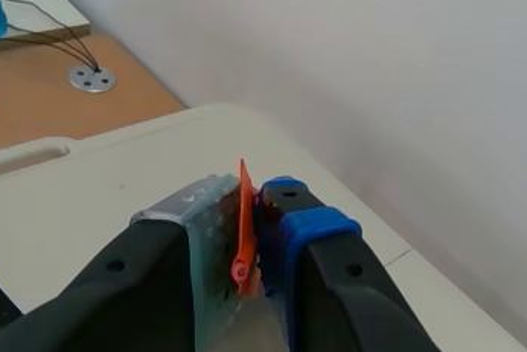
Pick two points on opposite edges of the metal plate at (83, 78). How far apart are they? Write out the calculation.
Real size ≈ 7.2 cm
Opposite edges: (69, 79), (114, 79)
Size in pixels = 114 - 69 = 45 px
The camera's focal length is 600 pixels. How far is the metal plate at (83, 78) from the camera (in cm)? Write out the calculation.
Distance = focal length × real size / size in pixels = 600 × 7.2 / 45 = 96.0 cm
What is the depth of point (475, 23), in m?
0.61
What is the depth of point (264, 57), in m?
0.84
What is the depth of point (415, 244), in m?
0.77
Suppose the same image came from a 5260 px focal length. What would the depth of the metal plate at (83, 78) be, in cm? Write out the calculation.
Distance = focal length × real size / size in pixels = 5260 × 7.2 / 45 = 841.6 cm
